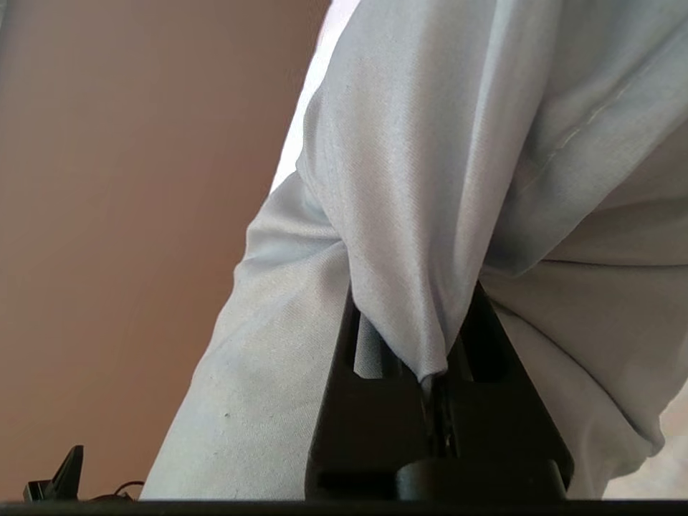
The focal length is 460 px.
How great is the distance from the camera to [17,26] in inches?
51.07

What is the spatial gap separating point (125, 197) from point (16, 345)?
1.744 ft

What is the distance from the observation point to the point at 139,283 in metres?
1.584

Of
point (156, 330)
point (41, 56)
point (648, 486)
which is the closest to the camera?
point (648, 486)

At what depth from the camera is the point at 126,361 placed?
63.33 inches

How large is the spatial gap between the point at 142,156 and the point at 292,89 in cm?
60.1

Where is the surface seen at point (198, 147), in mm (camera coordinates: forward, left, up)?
(1626, 496, 376)

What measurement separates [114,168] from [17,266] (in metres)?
0.388

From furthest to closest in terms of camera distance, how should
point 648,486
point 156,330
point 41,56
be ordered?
point 156,330
point 41,56
point 648,486

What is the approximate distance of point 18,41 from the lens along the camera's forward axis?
1305 mm

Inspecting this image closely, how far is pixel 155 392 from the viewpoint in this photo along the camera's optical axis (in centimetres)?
168.8

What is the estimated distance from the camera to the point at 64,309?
4.849ft

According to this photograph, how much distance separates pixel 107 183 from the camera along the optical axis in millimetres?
1481

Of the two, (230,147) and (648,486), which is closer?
(648,486)

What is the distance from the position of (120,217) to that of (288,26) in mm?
900

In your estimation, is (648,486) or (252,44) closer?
(648,486)

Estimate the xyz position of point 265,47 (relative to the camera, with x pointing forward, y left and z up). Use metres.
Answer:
(1.690, 0.280, 0.754)

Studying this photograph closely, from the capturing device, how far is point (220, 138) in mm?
1663

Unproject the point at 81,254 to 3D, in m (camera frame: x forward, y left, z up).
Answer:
(1.474, 0.800, 0.012)

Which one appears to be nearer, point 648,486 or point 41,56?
point 648,486

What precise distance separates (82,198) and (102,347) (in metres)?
0.483

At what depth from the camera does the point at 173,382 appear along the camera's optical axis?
67.42 inches

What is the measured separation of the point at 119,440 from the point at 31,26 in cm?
130.6
